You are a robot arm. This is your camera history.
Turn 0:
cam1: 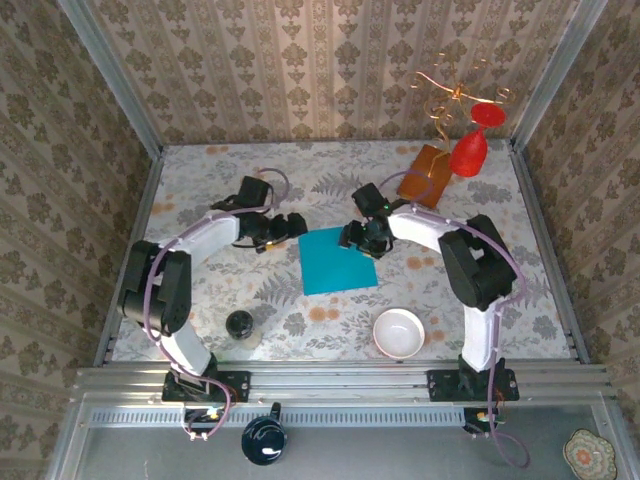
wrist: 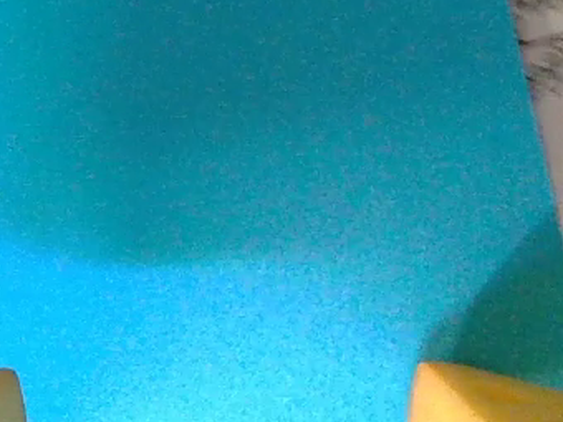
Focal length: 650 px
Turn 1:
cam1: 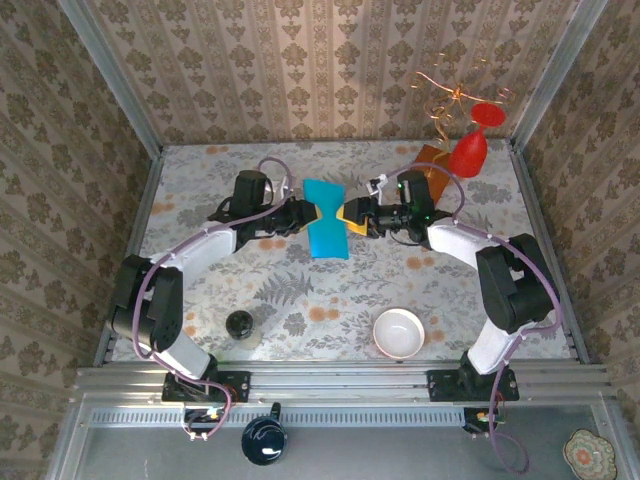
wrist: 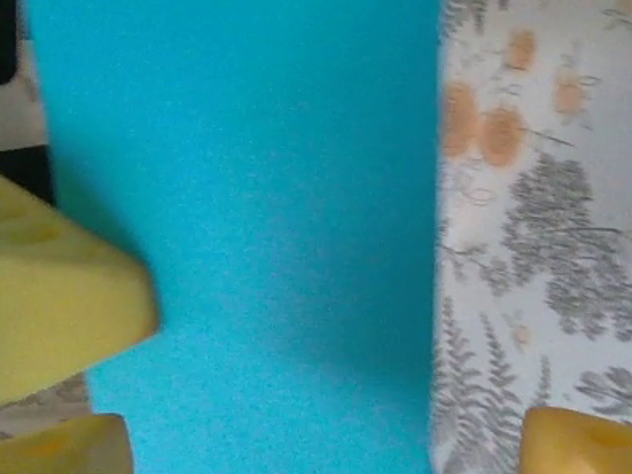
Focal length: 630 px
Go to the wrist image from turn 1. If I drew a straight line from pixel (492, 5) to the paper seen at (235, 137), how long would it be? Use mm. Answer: My estimate is 240 mm.
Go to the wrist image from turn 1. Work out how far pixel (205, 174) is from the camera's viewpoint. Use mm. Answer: Pixel (205, 174) sits about 106 mm away.
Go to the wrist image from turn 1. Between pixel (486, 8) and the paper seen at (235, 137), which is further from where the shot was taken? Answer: Pixel (486, 8).
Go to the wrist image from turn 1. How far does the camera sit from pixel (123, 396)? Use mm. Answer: That's 136 mm.
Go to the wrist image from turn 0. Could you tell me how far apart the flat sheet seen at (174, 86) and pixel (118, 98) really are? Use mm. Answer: Around 10 mm, point to point.
